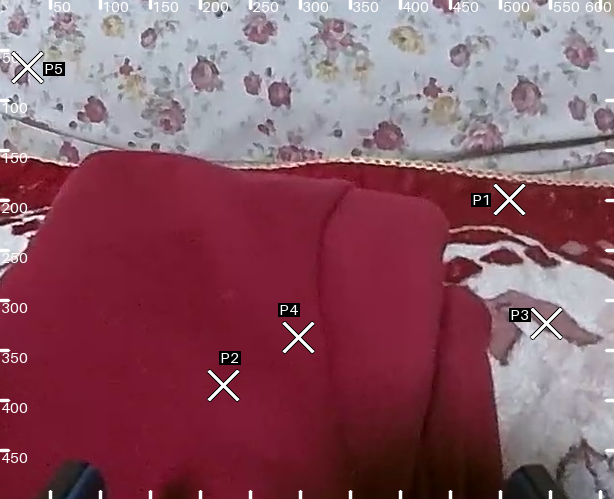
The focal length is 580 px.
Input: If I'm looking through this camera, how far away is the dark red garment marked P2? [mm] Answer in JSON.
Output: {"value_mm": 160}
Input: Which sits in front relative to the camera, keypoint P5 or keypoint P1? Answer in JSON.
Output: {"value": "keypoint P1"}
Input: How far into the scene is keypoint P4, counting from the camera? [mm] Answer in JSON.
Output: {"value_mm": 173}
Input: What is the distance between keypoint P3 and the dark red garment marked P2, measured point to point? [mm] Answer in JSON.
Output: {"value_mm": 188}
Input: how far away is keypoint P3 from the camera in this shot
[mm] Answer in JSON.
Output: {"value_mm": 276}
